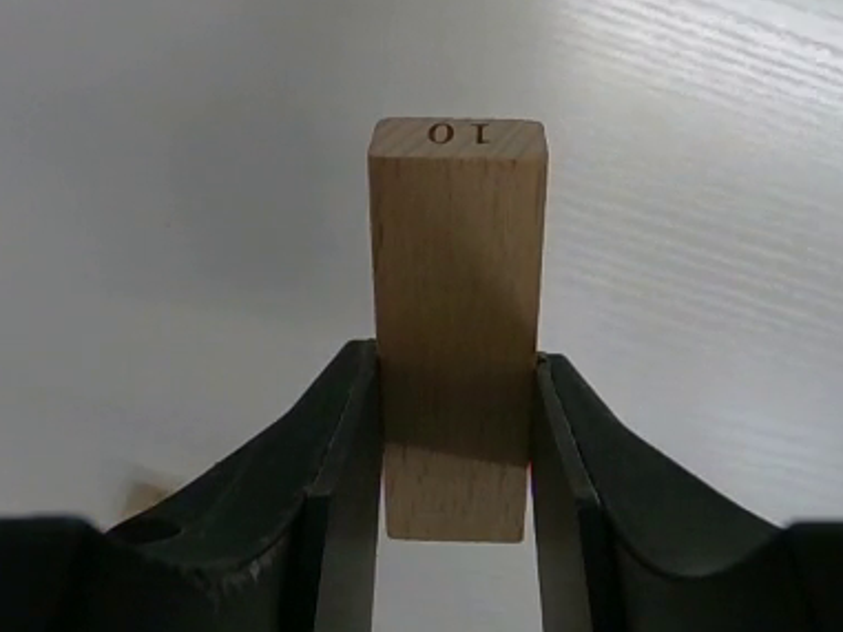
Operator: How far does the pale tan wooden bar lie from the point of view of this shot?
Robot: ~4.9in
Operator: Tell me if the pale tan wooden bar would slide into a 1.6in opening without touching the sides.
Robot: yes
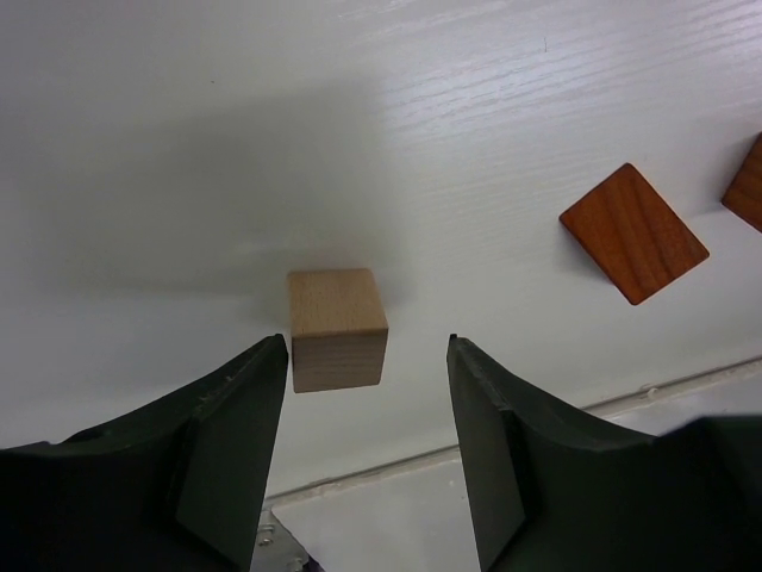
Operator: How far does the pale tan cube lie from the point of view of this shot?
Robot: ~5.3in
Operator: Tell me if the brown wooden block would slide into a 4in opening without touching the sides.
Robot: yes
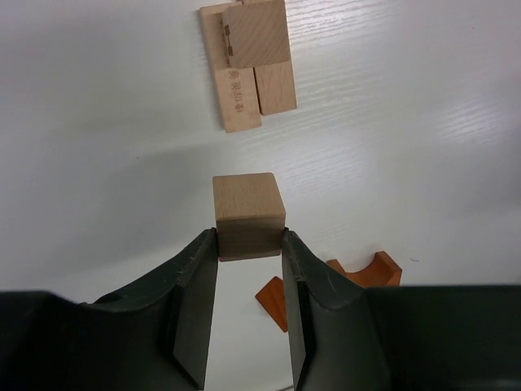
Operator: How far does the pale tan cube lie from the point of view of this shot?
Robot: ~5.3in
Operator: Tell me if the pale tan cube would slide into a 2.6in opening without touching the sides.
Robot: yes
